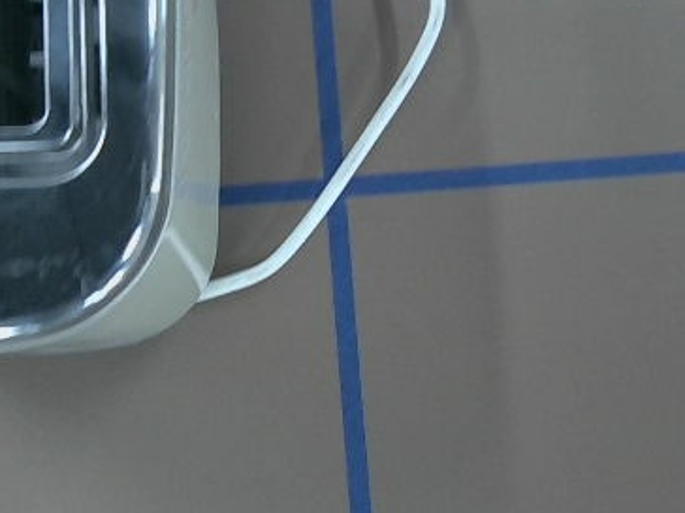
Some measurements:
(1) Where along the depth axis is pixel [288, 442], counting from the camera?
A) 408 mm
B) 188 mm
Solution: A
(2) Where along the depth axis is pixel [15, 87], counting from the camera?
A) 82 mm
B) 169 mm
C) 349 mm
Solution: C
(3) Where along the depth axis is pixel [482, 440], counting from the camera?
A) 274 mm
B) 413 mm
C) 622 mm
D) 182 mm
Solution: B
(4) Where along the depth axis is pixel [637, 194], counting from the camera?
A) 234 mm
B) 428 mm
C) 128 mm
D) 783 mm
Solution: B
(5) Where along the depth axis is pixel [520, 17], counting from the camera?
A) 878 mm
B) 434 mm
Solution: B
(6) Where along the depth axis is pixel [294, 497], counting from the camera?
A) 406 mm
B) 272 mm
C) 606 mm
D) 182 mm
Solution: A
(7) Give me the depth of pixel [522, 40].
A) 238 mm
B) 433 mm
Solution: B
